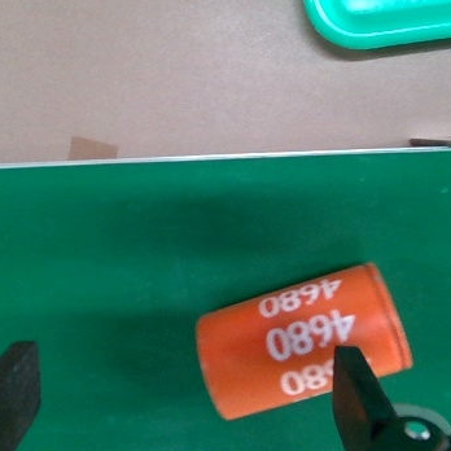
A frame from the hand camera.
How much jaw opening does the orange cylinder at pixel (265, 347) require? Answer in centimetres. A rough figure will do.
4

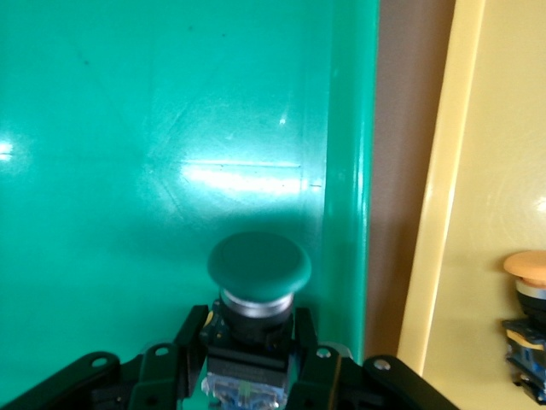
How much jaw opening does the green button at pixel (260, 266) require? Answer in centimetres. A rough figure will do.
4

